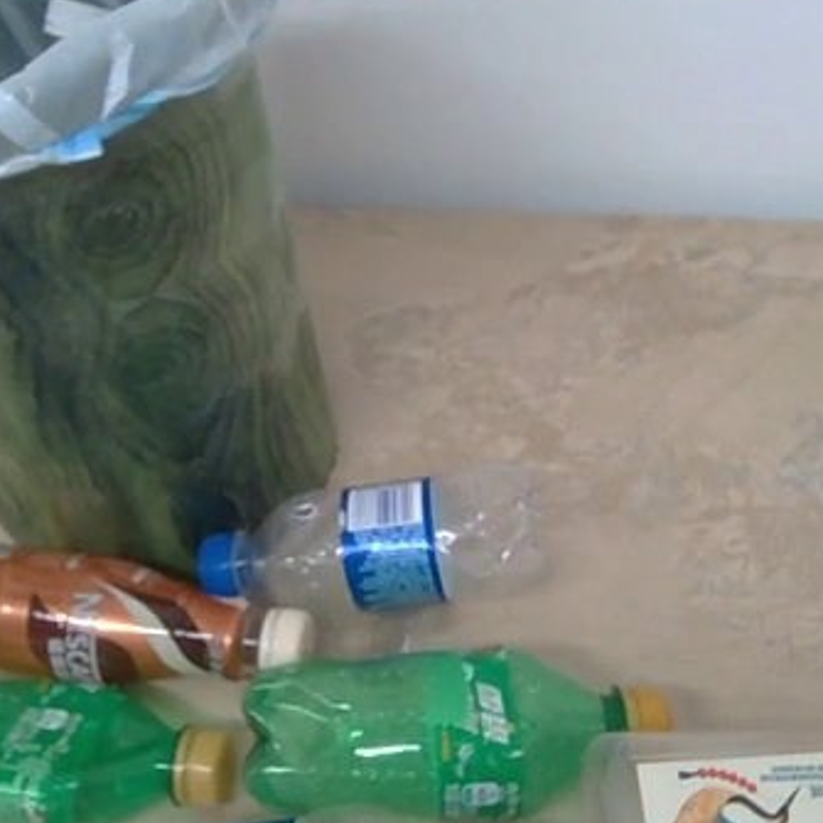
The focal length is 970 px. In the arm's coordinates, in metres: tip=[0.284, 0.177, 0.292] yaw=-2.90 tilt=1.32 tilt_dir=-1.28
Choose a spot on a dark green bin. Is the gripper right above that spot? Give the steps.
Dark green bin: at (57, 315)
Going straight down, the gripper lands: below the picture
Gap right in the picture ~ -0.150 m
Gap up in the picture ~ 0.250 m
Picture right, in the arm's axes = (cos(yaw), sin(yaw)) = (cos(-2.90), sin(-2.90)) = (-0.971, -0.239)
Picture up, in the arm's axes = (-sin(yaw), cos(yaw)) = (0.239, -0.971)
Move = gap right * picture right + gap up * picture up = -0.150 * (-0.971, -0.239) + 0.250 * (0.239, -0.971) = (0.205, -0.207) m
Target = tip + move = (0.284, 0.177) + (0.205, -0.207) = (0.489, -0.030) m
Length of the move = sqrt(0.205**2 + (-0.207)**2) = 0.291 m
Lined up (within 0.02 m)? 0.291 >= 0.02, so no
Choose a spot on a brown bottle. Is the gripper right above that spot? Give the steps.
Brown bottle: at (97, 617)
Going straight down, the gripper lands: below the picture
Gap right in the picture ~ -0.178 m
Gap up in the picture ~ 0.212 m
Picture right, in the arm's axes = (cos(yaw), sin(yaw)) = (cos(-2.90), sin(-2.90)) = (-0.971, -0.239)
Picture up, in the arm's axes = (-sin(yaw), cos(yaw)) = (0.239, -0.971)
Move = gap right * picture right + gap up * picture up = -0.178 * (-0.971, -0.239) + 0.212 * (0.239, -0.971) = (0.224, -0.163) m
Target = tip + move = (0.284, 0.177) + (0.224, -0.163) = (0.508, 0.014) m
Length of the move = sqrt(0.224**2 + (-0.163)**2) = 0.277 m
Lined up (within 0.02 m)? 0.277 >= 0.02, so no
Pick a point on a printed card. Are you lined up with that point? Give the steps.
Printed card: at (738, 821)
Going straight down, the gripper lands: below the picture
Gap right in the picture ~ 0.063 m
Gap up in the picture ~ 0.097 m
Picture right, in the arm's axes = (cos(yaw), sin(yaw)) = (cos(-2.90), sin(-2.90)) = (-0.971, -0.239)
Picture up, in the arm's axes = (-sin(yaw), cos(yaw)) = (0.239, -0.971)
Move = gap right * picture right + gap up * picture up = 0.063 * (-0.971, -0.239) + 0.097 * (0.239, -0.971) = (-0.038, -0.109) m
Target = tip + move = (0.284, 0.177) + (-0.038, -0.109) = (0.246, 0.068) m
Length of the move = sqrt((-0.038)**2 + (-0.109)**2) = 0.115 m
Lined up (within 0.02 m)? 0.115 >= 0.02, so no
